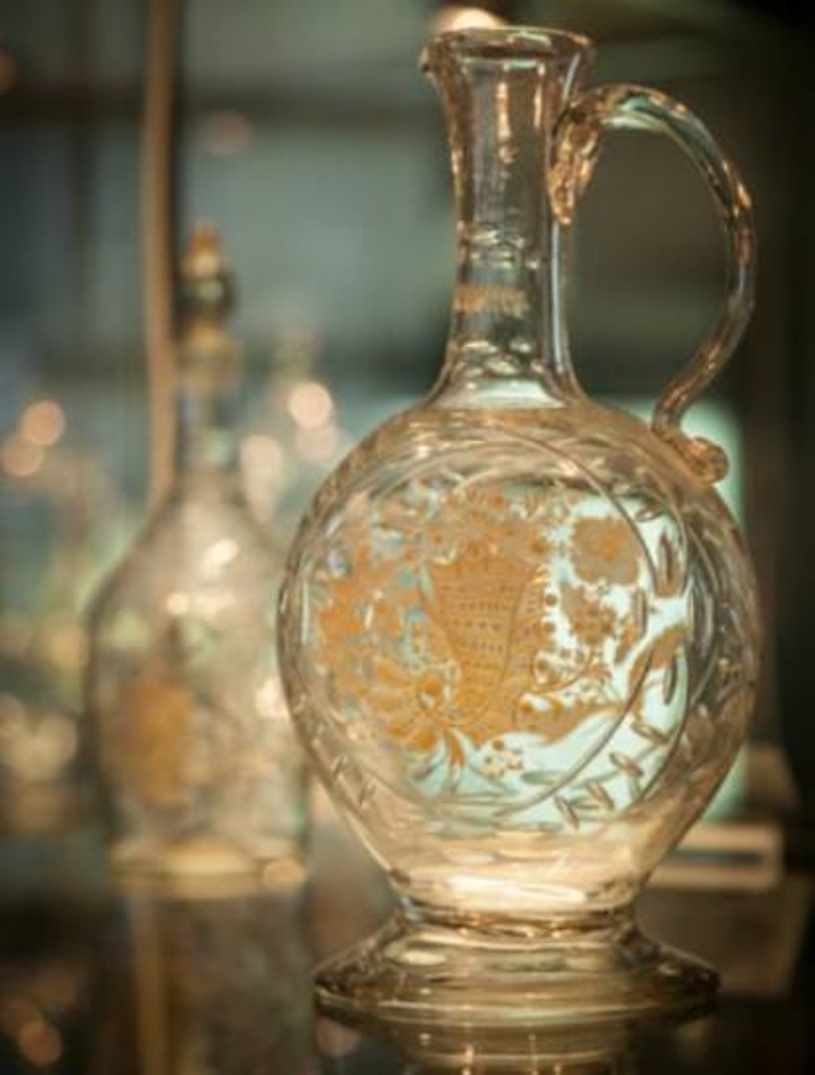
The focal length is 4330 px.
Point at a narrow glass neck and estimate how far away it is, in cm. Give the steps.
Position in the image: (504, 215)
Endpoints: (504, 34), (508, 400)
Apparent span = sqrt((508 - 504)^2 + (400 - 34)^2) = 366 px
Real span: about 10.4 cm
Distance from the camera = focal length * real span / apparent span = 4330 * 10.4 / 366 = 123.0 cm
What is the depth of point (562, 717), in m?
1.176
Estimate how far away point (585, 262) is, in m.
1.774
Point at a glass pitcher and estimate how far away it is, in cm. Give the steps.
Position in the image: (524, 595)
Endpoints: (501, 1020), (556, 36)
Apparent span = sqrt((556 - 501)^2 + (1020 - 36)^2) = 986 px
Real span: about 27.2 cm
Distance from the camera = focal length * real span / apparent span = 4330 * 27.2 / 986 = 119.4 cm
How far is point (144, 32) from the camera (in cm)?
187.4
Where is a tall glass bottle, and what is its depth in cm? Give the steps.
Position in the image: (199, 642)
Endpoints: (193, 873), (199, 229)
Apparent span = sqrt((199 - 193)^2 + (873 - 229)^2) = 644 px
Real span: about 22.2 cm
Distance from the camera = focal length * real span / apparent span = 4330 * 22.2 / 644 = 149.3 cm
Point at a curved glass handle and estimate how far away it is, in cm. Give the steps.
Position in the image: (729, 207)
Endpoints: (619, 85), (725, 471)
Apparent span = sqrt((725 - 619)^2 + (471 - 85)^2) = 400 px
Real span: about 11.4 cm
Distance from the camera = focal length * real span / apparent span = 4330 * 11.4 / 400 = 123.4 cm
